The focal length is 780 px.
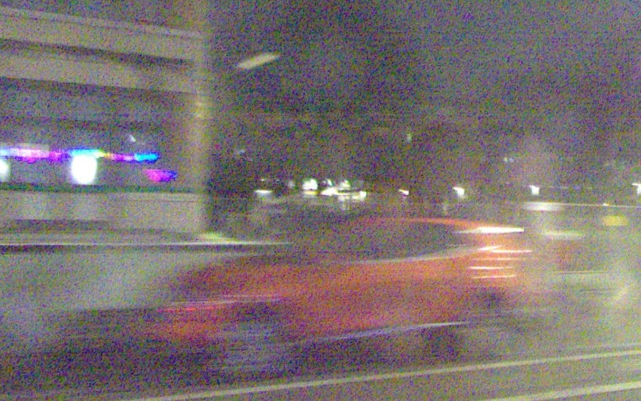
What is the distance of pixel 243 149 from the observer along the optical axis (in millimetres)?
51846

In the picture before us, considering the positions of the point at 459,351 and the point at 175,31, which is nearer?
the point at 459,351

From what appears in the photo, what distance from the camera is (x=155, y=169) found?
2238cm

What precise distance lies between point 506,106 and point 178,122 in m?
17.6

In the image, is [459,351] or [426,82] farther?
[426,82]

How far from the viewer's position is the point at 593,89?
28314 millimetres

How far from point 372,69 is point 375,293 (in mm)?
37062

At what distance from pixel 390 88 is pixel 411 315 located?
35763 millimetres

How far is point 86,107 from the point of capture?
71.5 ft

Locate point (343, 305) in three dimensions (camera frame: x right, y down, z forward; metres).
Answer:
(0.26, 1.07, 8.35)

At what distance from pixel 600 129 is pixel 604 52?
2.45 meters

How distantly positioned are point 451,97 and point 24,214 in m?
18.6

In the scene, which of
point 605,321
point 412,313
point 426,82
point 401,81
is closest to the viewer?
point 412,313

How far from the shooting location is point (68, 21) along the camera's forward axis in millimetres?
21123

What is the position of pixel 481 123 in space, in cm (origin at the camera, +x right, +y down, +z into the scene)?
(743, -342, 3547)

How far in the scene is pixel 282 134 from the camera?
57345 millimetres

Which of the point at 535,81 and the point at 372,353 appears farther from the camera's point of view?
the point at 535,81

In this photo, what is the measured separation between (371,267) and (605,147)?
54.3 ft

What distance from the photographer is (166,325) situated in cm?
807

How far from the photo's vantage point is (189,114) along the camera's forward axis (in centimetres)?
2221

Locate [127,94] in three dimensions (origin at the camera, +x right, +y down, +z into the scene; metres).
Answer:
(-4.94, -2.68, 21.99)

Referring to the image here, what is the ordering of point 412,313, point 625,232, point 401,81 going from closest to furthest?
point 412,313, point 625,232, point 401,81

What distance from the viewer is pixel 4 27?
20671 mm
